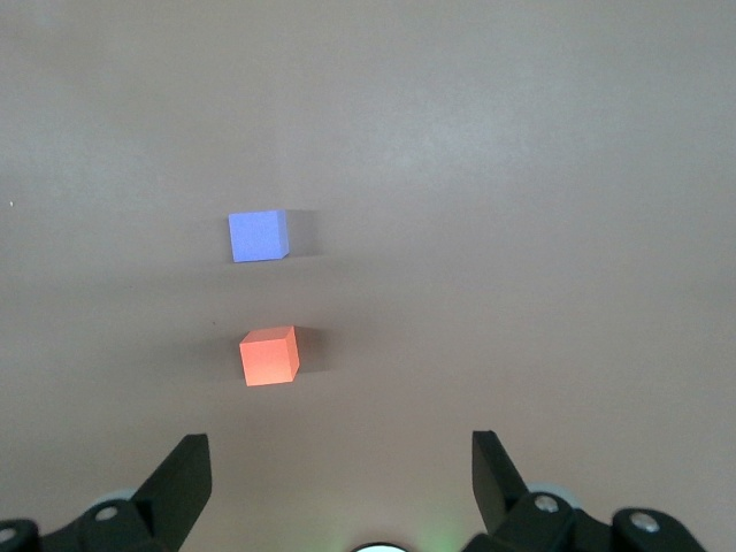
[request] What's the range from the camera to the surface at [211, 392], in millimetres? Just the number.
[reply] 655
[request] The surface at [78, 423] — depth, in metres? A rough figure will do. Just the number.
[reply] 0.67
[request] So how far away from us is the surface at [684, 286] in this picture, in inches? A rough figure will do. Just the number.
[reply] 24
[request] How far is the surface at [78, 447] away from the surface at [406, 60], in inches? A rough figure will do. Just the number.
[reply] 29
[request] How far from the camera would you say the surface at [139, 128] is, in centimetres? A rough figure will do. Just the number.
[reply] 58
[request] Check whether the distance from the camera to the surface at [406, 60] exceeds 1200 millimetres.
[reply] No
